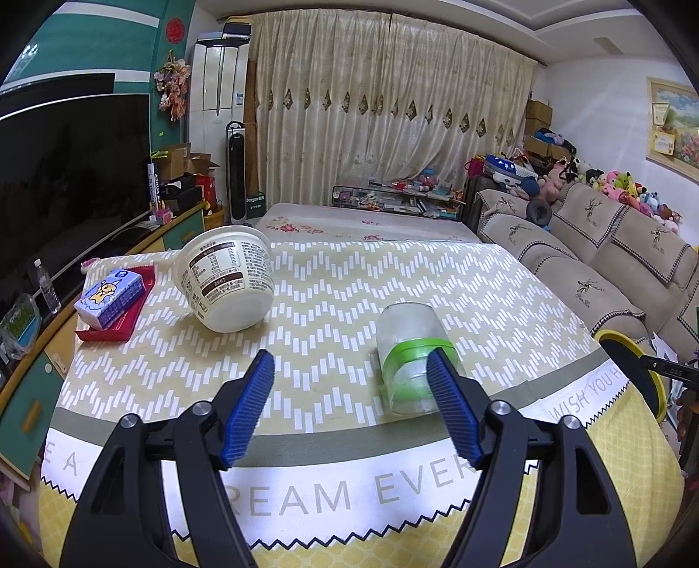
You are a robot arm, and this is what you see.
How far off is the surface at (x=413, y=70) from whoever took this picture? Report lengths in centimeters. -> 194.7
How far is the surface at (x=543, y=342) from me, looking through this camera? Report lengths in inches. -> 9.5
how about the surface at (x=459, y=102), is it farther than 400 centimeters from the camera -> nope
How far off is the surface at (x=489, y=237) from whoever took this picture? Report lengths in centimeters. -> 184.4
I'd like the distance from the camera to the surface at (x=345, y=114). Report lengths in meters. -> 2.277
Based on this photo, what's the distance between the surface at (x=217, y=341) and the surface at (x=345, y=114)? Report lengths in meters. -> 2.730
